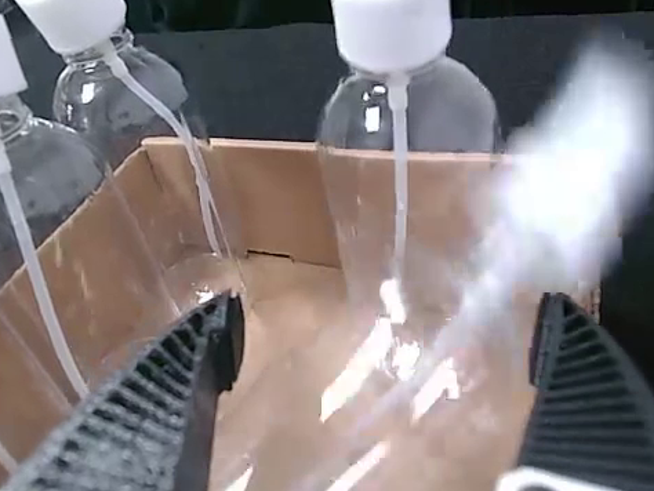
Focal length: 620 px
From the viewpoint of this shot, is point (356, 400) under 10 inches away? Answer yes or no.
Yes.
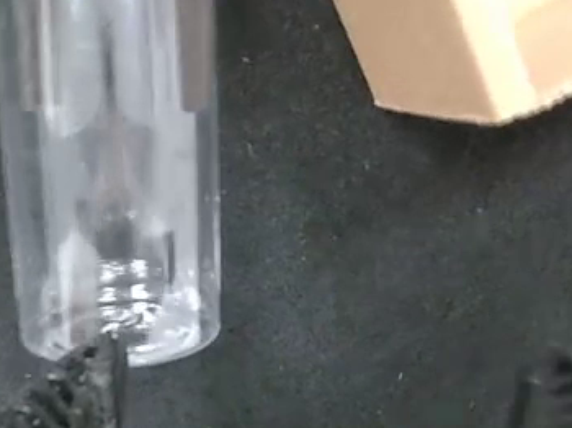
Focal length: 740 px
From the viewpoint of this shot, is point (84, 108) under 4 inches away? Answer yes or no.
No.
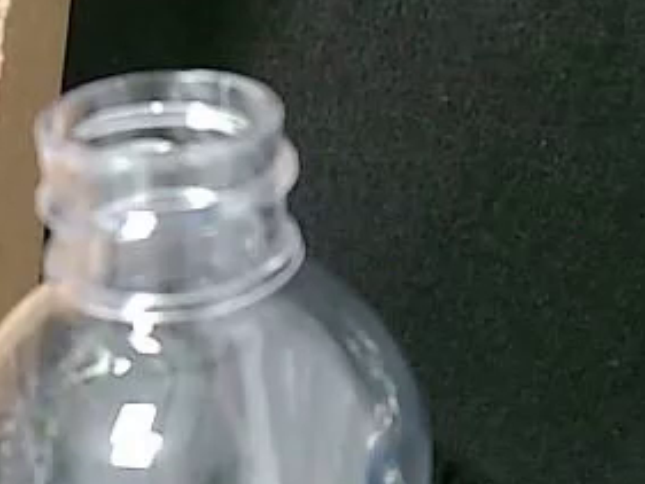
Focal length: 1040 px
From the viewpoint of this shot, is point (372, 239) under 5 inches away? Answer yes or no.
No.
